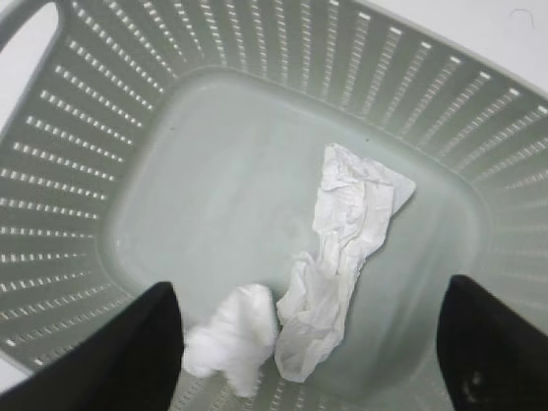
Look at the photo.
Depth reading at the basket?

0.213 meters.

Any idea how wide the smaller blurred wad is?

0.036 meters.

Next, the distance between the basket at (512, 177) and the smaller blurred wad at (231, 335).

0.145 meters.

